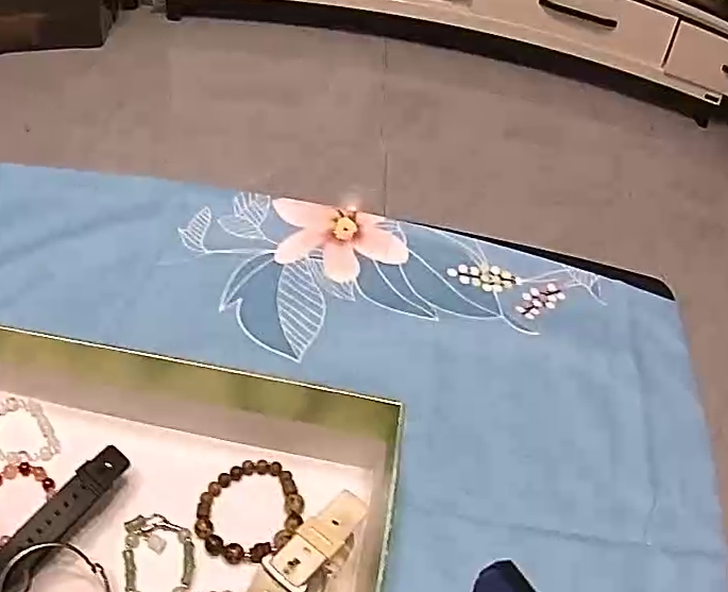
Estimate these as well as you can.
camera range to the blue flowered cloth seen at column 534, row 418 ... 43.8 centimeters
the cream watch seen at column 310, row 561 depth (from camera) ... 28.4 centimeters
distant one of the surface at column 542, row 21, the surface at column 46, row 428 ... The surface at column 542, row 21
